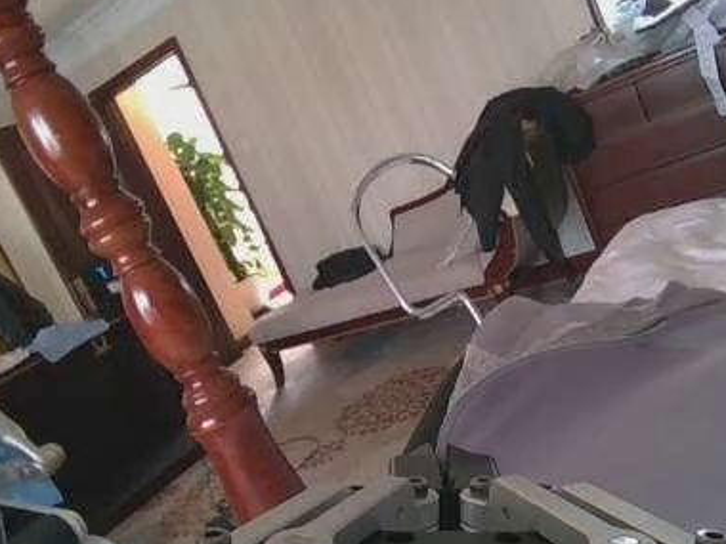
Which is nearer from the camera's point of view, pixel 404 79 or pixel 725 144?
pixel 725 144

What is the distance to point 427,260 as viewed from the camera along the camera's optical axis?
147.87 inches

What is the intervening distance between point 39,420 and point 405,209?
2.176m

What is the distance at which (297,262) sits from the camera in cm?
486.2

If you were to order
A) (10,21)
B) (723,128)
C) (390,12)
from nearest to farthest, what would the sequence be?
(10,21) → (723,128) → (390,12)

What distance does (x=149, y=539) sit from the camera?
2.914m

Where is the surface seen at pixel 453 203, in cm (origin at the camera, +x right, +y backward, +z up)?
(49.4, -403.8, 37.1)

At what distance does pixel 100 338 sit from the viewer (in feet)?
11.090

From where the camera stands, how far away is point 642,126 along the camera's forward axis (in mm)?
3024

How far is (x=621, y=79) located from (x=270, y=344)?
232.9 cm

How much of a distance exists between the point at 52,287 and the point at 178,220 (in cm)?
99.3

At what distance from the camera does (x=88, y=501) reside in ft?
10.416

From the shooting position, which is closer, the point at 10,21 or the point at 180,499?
the point at 10,21

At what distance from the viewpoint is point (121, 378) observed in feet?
11.281

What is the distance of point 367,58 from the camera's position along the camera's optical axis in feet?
13.417

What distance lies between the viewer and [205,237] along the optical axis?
18.462 ft

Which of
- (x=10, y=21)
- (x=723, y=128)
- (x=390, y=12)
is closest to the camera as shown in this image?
(x=10, y=21)

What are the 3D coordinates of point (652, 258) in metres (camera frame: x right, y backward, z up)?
(0.557, -1.409, 0.026)

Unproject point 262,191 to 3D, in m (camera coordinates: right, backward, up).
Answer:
(-0.630, -4.802, 0.508)

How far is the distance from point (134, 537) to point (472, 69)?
2.692 metres

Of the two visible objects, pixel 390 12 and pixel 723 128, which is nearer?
pixel 723 128

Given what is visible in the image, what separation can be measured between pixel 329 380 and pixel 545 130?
5.624 feet

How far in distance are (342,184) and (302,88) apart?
0.593 metres
